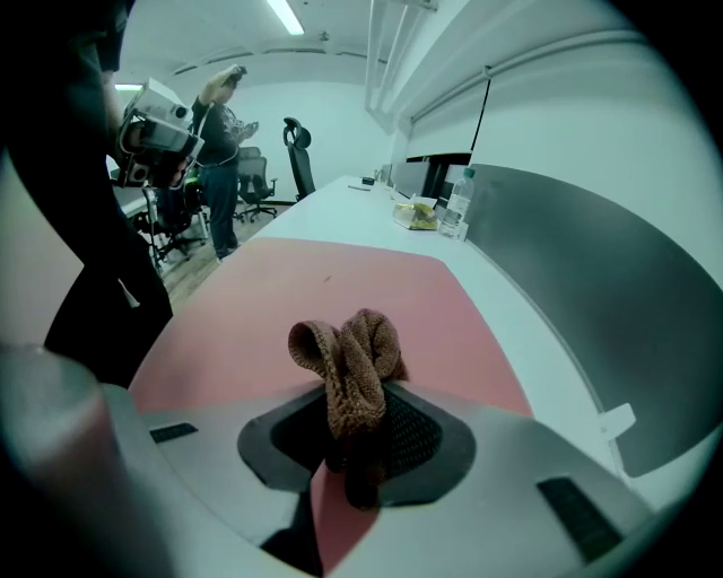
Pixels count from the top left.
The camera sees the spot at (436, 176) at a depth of 1.483 m.
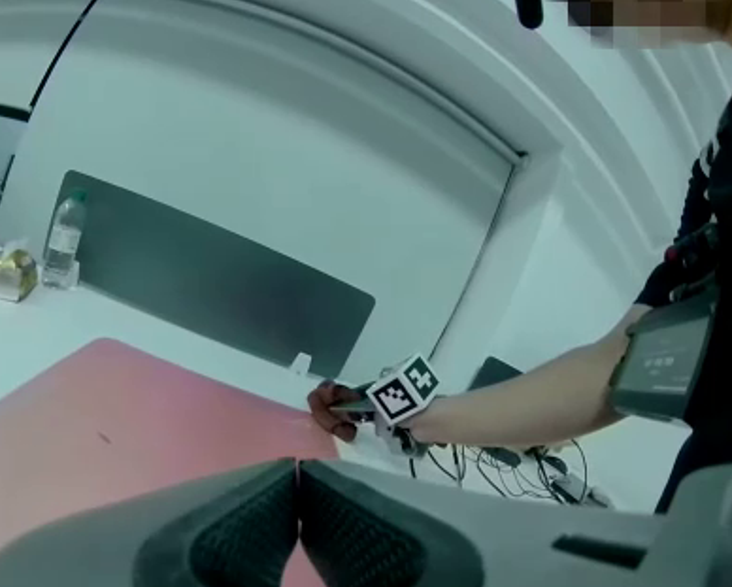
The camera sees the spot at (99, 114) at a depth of 0.603 m.
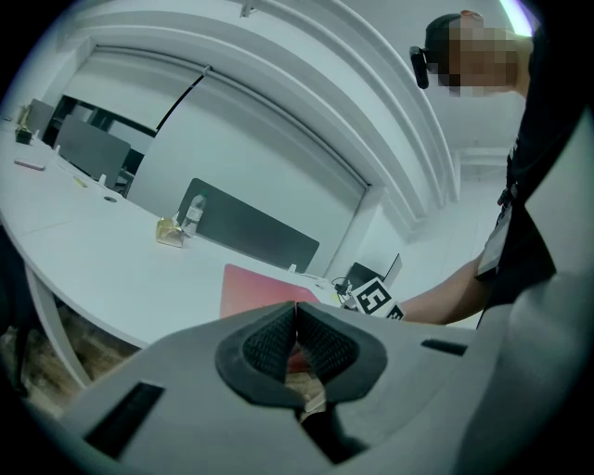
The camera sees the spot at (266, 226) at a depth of 0.737 m.
